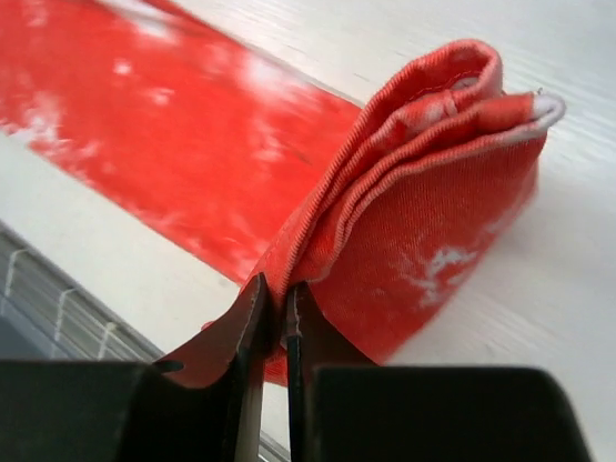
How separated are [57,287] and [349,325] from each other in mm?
409

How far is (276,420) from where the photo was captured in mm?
353

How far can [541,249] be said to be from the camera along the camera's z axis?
25.1 centimetres

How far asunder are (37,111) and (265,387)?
0.354 meters

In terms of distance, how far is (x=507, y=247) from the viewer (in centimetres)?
25.9

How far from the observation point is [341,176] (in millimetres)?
131

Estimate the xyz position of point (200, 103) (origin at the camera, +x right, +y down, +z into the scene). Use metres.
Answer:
(-0.086, -0.101, 0.341)

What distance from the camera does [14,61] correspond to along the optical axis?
43.1 cm

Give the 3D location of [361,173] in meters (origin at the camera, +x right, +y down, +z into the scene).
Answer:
(0.016, -0.017, 0.132)

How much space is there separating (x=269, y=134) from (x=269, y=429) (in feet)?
0.792

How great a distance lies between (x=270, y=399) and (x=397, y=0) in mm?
307

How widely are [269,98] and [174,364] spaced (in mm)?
269

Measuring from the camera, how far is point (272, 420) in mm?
355

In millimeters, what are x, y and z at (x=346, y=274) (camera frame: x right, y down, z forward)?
(14, 17, 165)

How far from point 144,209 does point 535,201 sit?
12.15 inches

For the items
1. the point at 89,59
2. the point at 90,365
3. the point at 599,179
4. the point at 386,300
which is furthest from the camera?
the point at 89,59

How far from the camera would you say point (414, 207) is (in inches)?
5.90

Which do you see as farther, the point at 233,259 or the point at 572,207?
the point at 233,259

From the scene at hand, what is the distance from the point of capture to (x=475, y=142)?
0.418 ft

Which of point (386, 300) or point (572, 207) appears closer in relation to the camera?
point (386, 300)

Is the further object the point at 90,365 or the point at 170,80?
the point at 170,80

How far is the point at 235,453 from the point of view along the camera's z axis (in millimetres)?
83

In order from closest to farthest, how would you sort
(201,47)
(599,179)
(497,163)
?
(497,163), (599,179), (201,47)
